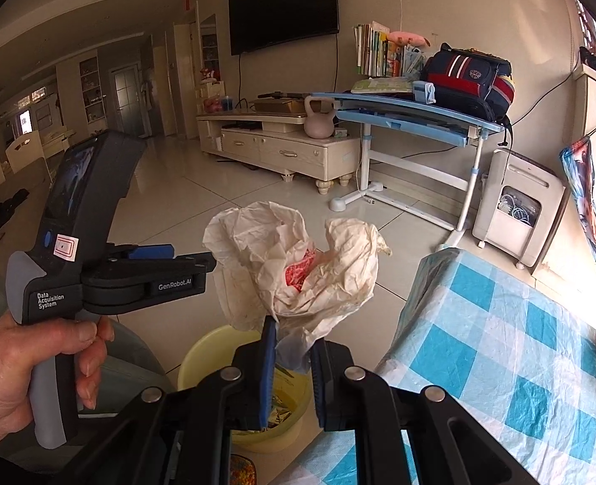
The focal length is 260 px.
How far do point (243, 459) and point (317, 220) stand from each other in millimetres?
1015

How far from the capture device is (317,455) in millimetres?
126

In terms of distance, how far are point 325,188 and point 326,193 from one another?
2.9 cm

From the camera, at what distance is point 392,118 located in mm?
848

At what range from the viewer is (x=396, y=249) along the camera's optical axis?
3.312ft

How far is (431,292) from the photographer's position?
24.5 cm

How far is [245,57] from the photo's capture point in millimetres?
1857

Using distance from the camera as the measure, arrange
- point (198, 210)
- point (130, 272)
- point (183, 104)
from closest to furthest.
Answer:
point (130, 272)
point (198, 210)
point (183, 104)

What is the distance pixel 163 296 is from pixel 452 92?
940 mm

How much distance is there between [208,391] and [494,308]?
28.8 centimetres

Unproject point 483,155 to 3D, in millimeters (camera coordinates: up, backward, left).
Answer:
(404, -890, -826)

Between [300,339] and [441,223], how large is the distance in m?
1.247

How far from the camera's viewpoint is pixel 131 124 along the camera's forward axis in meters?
3.856

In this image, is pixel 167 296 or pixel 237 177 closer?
pixel 167 296

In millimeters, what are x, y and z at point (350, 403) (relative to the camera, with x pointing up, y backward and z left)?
(-48, -65, -16)

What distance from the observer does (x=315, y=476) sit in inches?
4.44

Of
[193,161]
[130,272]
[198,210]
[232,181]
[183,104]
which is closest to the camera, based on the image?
[130,272]

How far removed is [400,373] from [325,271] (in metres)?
0.124

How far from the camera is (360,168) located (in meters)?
1.378

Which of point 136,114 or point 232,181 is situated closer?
point 232,181

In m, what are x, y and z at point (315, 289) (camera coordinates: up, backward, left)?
(-0.021, -0.116, -0.008)

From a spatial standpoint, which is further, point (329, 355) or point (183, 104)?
point (183, 104)

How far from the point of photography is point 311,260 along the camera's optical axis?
0.415 feet
